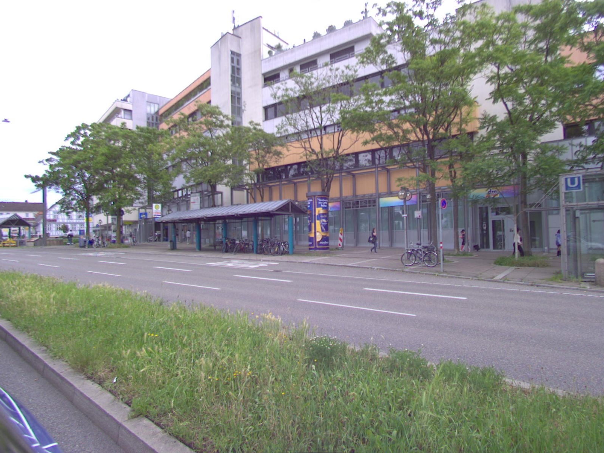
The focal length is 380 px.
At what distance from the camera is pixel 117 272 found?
16570 mm

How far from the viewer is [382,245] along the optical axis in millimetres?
31856

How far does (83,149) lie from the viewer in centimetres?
4365

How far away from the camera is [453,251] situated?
26.8 metres

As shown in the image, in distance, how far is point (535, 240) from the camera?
24983 mm

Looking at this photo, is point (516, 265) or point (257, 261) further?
point (257, 261)

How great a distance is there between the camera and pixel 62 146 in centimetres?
4264

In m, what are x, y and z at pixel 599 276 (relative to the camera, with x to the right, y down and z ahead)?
(10.88, 1.79, 13.32)

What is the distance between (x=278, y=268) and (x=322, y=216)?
680 cm

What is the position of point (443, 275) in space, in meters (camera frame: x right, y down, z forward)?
(5.59, 1.87, 14.58)

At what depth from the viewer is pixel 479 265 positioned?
57.5 ft

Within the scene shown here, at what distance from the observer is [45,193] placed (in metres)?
47.4

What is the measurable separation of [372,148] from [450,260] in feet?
48.3

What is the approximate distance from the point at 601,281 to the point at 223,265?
17231 mm

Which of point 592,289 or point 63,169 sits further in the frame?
point 63,169

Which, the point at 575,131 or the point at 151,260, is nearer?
the point at 151,260

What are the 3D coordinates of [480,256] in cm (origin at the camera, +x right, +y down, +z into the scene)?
(1085, 178, 2235)

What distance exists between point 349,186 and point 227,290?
24.4m

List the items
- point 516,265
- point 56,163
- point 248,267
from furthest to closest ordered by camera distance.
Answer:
point 56,163, point 248,267, point 516,265

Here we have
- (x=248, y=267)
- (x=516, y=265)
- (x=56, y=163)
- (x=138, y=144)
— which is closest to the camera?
(x=516, y=265)

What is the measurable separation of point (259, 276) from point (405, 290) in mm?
6478

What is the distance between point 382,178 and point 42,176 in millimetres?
31695

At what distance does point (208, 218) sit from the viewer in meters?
28.8
